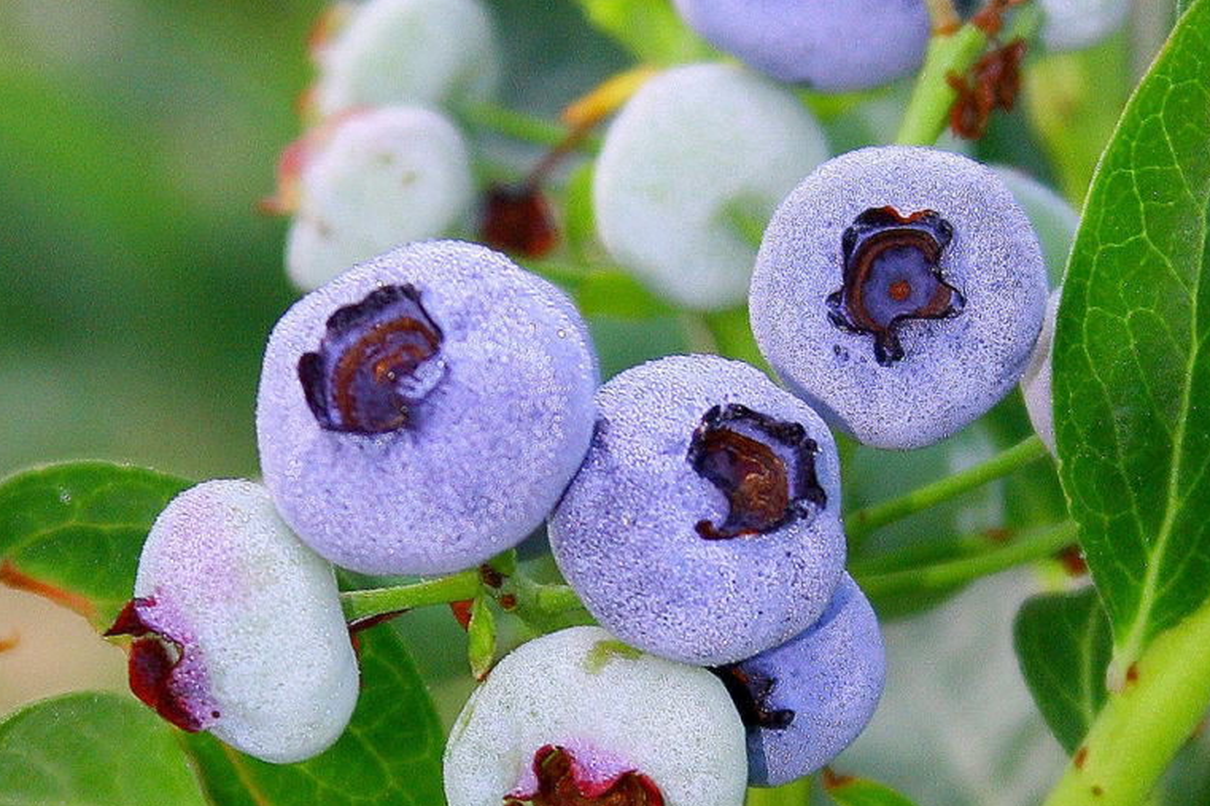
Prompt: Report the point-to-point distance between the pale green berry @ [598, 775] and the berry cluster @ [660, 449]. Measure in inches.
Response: 0.5 inches

